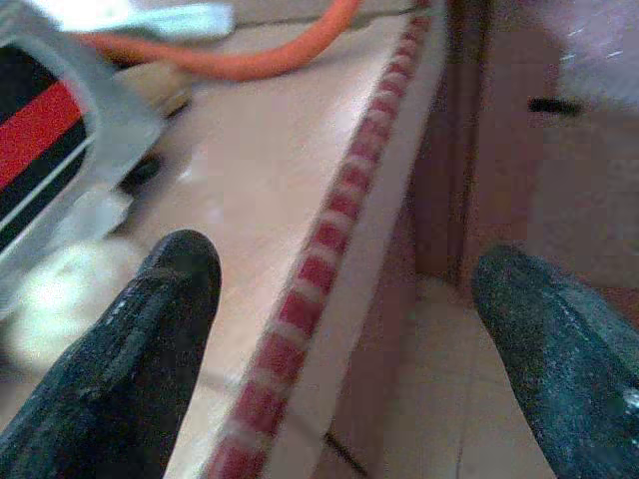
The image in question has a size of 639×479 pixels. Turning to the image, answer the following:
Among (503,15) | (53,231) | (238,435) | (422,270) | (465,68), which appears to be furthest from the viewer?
(422,270)

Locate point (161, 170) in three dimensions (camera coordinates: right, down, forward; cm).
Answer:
(-9.5, -4.1, 23.4)

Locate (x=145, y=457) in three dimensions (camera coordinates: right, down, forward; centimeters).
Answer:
(-2.7, 3.4, 6.2)

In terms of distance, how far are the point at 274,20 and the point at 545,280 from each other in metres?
0.31

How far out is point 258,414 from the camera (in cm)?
13.4

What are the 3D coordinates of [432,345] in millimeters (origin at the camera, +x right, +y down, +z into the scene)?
(227, 219, 825)

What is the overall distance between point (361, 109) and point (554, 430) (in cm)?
19.3

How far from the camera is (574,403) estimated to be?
6.4 cm

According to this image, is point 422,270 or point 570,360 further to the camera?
point 422,270

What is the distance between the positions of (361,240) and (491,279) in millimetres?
108

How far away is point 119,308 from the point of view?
67 mm

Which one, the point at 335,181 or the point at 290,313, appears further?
the point at 335,181

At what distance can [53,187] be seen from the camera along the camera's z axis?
18.3cm

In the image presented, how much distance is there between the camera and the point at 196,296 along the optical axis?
0.08 meters

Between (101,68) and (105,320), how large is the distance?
18.4 centimetres

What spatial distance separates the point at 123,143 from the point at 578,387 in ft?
0.72

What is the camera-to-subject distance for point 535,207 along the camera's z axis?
526 millimetres

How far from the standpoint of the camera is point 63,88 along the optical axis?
18.7 cm

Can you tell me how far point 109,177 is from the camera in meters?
0.20

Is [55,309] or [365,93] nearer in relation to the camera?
[55,309]

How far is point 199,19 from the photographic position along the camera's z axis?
1.079 feet

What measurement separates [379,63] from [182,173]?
0.14 meters

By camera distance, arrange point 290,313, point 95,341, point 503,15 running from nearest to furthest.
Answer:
point 95,341 < point 290,313 < point 503,15
